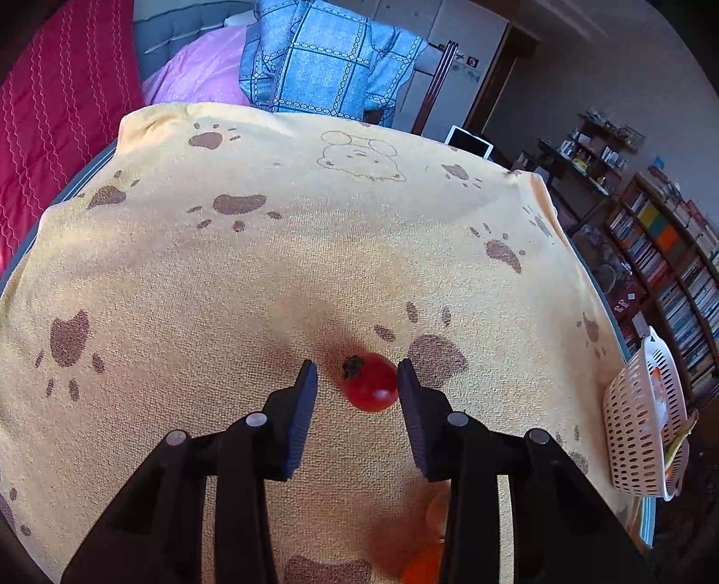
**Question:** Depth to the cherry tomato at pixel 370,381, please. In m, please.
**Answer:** 0.121 m

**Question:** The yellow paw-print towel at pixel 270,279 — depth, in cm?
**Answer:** 15.7 cm

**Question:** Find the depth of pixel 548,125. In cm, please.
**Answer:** 241.3 cm

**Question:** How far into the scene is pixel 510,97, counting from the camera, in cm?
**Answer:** 328.7 cm

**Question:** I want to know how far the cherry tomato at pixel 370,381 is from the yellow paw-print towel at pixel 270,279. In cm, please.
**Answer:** 8.3 cm

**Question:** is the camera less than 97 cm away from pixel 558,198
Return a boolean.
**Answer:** false

